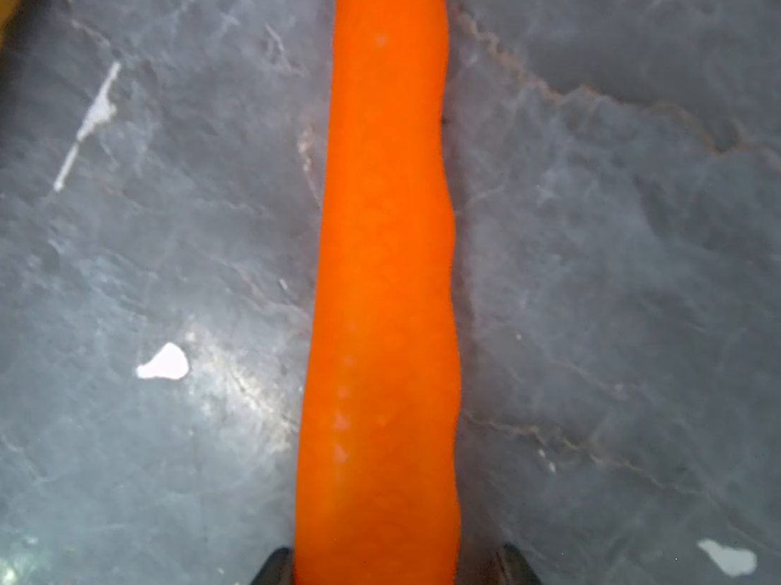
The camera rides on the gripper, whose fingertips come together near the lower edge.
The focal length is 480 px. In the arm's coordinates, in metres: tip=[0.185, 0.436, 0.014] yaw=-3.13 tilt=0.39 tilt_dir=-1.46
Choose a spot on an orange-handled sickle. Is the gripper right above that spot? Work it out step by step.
Orange-handled sickle: pixel (376, 522)
Where the gripper would land: (398, 573)
Offset right in the picture: about -0.004 m
Offset up in the picture: about 0.019 m
Picture right, in the arm's axes = (cos(yaw), sin(yaw)) = (cos(-3.13), sin(-3.13)) = (-1.000, -0.012)
Picture up, in the arm's axes = (-sin(yaw), cos(yaw)) = (0.012, -1.000)
Move = offset right * picture right + offset up * picture up = -0.004 * (-1.000, -0.012) + 0.019 * (0.012, -1.000) = (0.004, -0.019) m
New position = tip + move = (0.185, 0.436) + (0.004, -0.019) = (0.189, 0.417) m
Length of the move = sqrt(0.004^2 + (-0.019)^2) = 0.019 m
Lined up (within 0.02 m)? 0.019 < 0.02, so yes
